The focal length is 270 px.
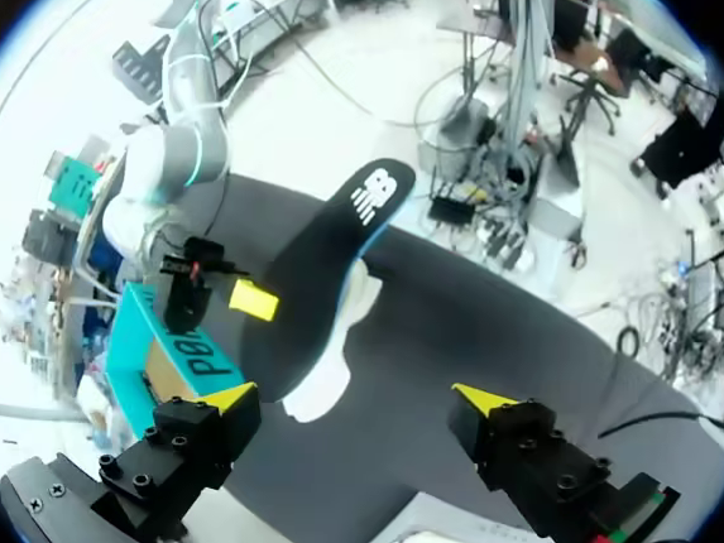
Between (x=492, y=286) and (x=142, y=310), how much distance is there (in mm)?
685

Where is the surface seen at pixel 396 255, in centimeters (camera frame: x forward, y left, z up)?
(46.7, -6.0, 2.8)

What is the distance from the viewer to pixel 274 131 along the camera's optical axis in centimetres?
185.9

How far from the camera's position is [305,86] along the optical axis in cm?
195.6

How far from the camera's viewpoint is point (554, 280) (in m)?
0.976

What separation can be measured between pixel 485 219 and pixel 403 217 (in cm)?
37.9

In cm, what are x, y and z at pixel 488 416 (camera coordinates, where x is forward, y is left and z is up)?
(6.8, -4.0, -4.5)

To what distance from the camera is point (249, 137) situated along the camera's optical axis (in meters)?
1.945

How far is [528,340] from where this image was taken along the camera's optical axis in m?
0.366

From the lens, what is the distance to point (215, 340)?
0.527m

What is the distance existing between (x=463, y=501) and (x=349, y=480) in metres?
0.212

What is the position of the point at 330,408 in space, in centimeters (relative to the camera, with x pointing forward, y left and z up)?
(41.9, 5.4, -23.8)

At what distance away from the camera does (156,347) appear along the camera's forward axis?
576mm

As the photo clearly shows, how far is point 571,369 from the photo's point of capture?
0.326 meters

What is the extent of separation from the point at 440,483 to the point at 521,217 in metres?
1.084

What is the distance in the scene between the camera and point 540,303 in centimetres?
37.6

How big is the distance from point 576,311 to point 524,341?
96.0 centimetres

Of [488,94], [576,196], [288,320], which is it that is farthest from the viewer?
[488,94]

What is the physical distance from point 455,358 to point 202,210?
74.2cm

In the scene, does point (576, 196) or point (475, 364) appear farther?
point (576, 196)

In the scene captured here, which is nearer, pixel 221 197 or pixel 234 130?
pixel 221 197

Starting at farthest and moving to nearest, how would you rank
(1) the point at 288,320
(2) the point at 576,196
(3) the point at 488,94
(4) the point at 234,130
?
(4) the point at 234,130
(3) the point at 488,94
(2) the point at 576,196
(1) the point at 288,320

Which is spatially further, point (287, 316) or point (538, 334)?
point (538, 334)
